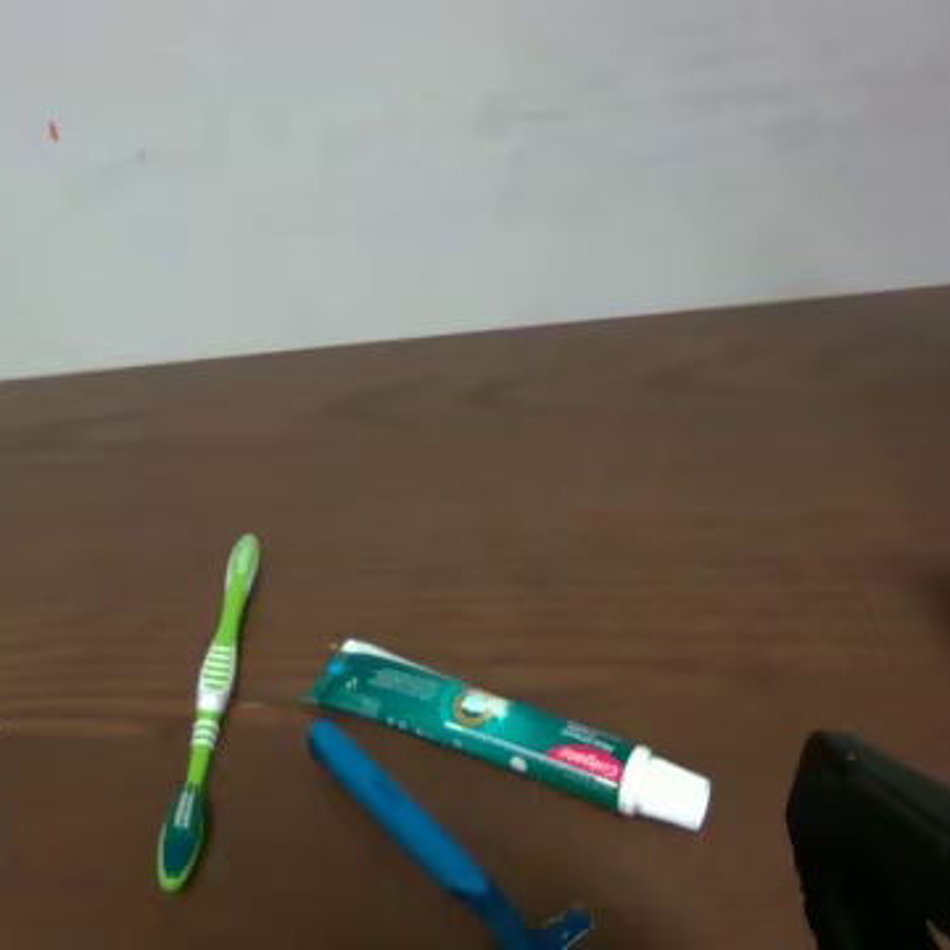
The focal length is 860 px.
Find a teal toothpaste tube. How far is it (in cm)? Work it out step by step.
Pixel: (376, 684)
Opposite edges: (328, 668), (705, 804)
Span in pixels = sqrt((705 - 328)**2 + (804 - 668)**2) = 401 px
True span ~ 14.0 cm
Distance from the camera = focal length * true span / span in pixels = 860 * 14.0 / 401 = 30.0 cm
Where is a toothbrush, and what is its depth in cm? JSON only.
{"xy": [183, 827], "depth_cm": 27.5}
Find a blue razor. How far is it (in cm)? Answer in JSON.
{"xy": [341, 756], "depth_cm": 28.9}
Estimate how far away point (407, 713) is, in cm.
30.3
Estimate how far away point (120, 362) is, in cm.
61.9
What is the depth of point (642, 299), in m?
0.595
